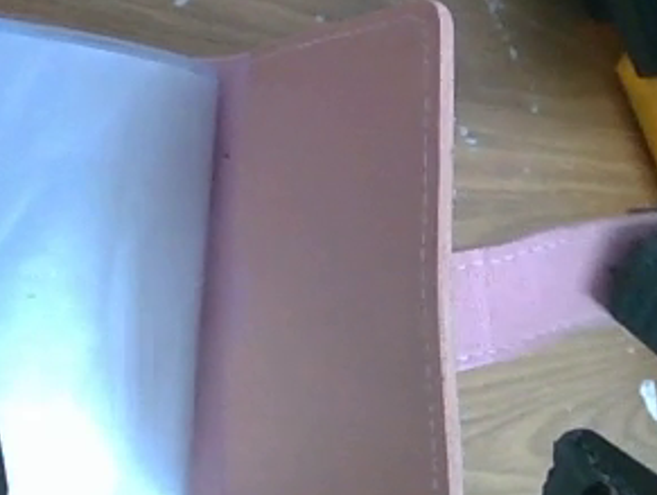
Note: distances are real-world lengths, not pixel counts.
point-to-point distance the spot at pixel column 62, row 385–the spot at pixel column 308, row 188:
5.8 cm
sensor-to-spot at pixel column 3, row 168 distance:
15.2 cm
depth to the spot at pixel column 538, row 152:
30.7 cm
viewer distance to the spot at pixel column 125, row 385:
17.3 cm
